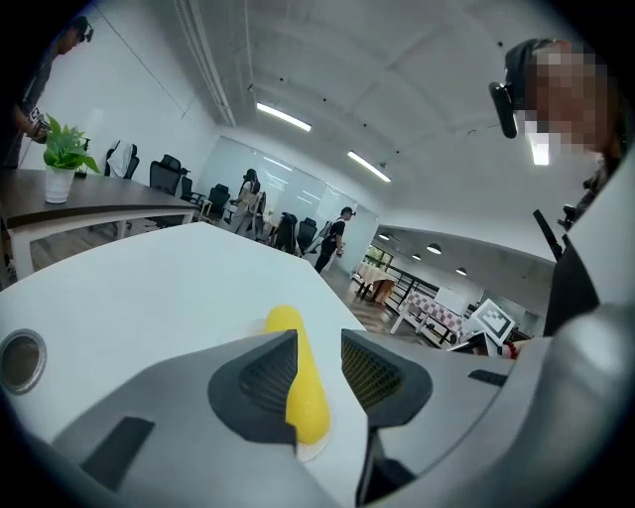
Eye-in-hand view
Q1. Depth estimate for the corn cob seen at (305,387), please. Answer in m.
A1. 0.106 m

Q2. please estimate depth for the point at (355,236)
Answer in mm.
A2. 4738 mm

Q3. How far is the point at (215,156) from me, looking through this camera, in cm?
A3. 309.4 cm

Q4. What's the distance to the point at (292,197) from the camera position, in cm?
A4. 396.8 cm

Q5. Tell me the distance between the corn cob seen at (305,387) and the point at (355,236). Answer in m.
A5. 4.822 m

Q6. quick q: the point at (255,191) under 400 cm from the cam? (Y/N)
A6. Y

